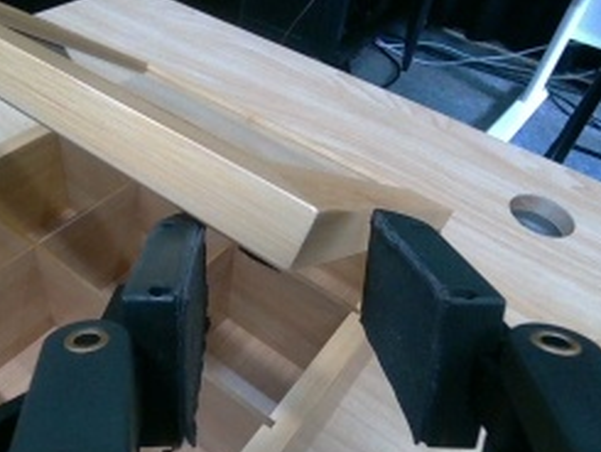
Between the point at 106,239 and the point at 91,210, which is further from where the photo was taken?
the point at 106,239

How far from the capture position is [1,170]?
0.28m

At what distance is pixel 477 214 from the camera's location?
1.426 feet

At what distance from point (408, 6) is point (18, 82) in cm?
211.5

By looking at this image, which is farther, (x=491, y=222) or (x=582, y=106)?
(x=582, y=106)

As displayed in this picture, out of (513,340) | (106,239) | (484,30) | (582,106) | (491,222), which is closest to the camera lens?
(513,340)

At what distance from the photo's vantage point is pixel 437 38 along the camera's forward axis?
2.15 metres

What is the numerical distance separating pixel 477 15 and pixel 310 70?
5.881 ft

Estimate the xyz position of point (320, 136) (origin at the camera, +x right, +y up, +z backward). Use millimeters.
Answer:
(16, 79, -479)

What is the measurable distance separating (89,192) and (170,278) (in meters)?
0.28

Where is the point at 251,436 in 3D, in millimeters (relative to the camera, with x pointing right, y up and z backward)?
(-20, -85, -214)

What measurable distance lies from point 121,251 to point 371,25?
5.701ft

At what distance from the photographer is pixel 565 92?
197.5 cm

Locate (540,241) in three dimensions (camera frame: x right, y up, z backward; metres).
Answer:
(0.178, -0.012, -0.423)

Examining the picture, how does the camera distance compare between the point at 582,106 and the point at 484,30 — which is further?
the point at 484,30

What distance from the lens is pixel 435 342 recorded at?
7.7 centimetres

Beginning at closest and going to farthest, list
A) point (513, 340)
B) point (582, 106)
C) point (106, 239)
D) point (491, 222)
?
point (513, 340)
point (106, 239)
point (491, 222)
point (582, 106)

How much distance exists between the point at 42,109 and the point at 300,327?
0.19 metres

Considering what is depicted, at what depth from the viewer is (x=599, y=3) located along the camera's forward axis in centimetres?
163.5

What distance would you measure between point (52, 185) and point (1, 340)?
0.11 meters

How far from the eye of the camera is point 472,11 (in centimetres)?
210.7

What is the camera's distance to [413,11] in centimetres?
167.8

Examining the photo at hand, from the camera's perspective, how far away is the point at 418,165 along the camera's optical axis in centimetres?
47.0
